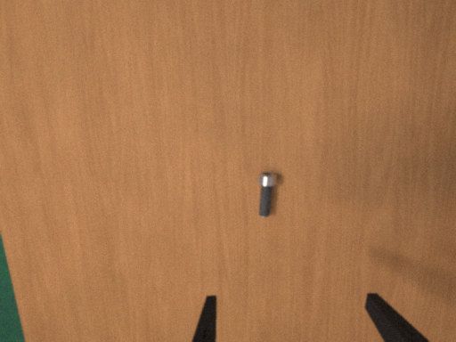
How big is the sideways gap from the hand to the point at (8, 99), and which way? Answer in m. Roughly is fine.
The sideways correction needed to align the end effector with the point at (8, 99) is 0.27 m left.

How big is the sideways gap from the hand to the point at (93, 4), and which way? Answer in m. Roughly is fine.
The sideways correction needed to align the end effector with the point at (93, 4) is 0.15 m left.

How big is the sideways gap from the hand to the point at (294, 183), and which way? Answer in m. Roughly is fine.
The sideways correction needed to align the end effector with the point at (294, 183) is 0.03 m right.

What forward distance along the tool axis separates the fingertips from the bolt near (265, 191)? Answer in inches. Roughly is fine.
Projected onto the approach axis, the distance from the fingertips to the bolt near (265, 191) comes to 5 in.

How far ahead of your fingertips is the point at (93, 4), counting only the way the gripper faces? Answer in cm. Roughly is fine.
The gripper's remaining advance to be level with the point at (93, 4) is 19 cm.

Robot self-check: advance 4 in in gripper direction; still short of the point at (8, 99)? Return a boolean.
true

